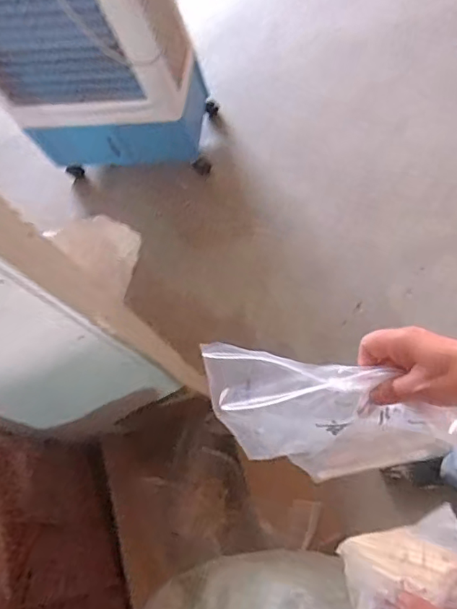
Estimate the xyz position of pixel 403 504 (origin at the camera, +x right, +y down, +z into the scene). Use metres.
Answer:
(0.391, 0.413, 1.161)

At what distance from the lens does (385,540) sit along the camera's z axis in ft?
2.115

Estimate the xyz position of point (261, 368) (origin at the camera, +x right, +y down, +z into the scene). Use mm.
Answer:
(39, 56, 537)

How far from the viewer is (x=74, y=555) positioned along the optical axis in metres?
0.988

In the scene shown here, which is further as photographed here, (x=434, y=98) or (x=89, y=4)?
(x=434, y=98)

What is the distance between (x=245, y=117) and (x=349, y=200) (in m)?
0.551

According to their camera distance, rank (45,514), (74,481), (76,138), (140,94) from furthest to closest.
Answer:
(76,138)
(140,94)
(74,481)
(45,514)

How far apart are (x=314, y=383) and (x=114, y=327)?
425 mm

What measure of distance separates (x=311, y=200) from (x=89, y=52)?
79.5cm

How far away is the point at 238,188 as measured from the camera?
1833 millimetres

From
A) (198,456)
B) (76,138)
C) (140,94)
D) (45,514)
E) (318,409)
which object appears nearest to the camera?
(318,409)

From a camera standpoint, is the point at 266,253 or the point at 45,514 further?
the point at 266,253

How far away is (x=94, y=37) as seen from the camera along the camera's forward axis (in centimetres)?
122.0

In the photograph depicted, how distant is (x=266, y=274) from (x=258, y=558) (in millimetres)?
830

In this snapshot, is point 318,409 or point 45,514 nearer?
point 318,409

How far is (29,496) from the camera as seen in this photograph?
913mm

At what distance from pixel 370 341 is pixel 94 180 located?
1509 mm

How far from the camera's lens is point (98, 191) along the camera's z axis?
5.977 feet

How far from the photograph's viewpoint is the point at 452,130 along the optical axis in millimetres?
1664

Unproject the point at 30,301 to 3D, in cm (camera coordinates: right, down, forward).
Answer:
(-23.0, -1.8, 68.9)

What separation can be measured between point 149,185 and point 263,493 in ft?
3.612

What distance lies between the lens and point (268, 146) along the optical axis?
5.839ft

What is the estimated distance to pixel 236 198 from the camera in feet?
6.009
